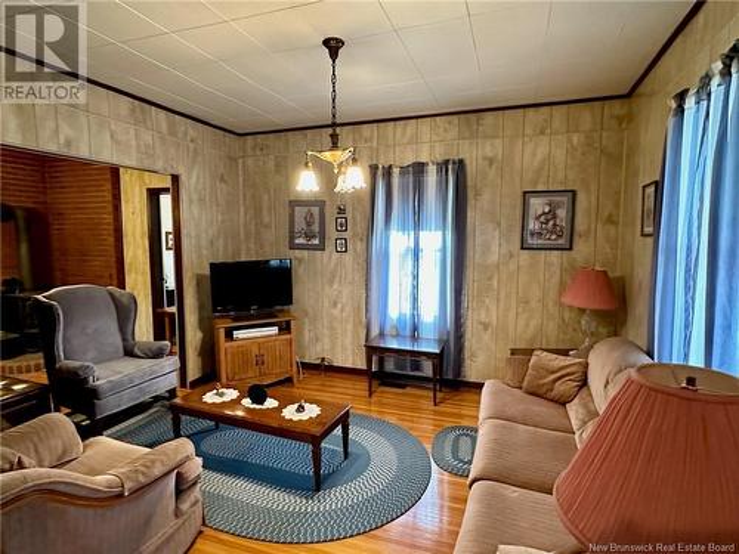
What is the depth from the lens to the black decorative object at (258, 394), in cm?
291.6
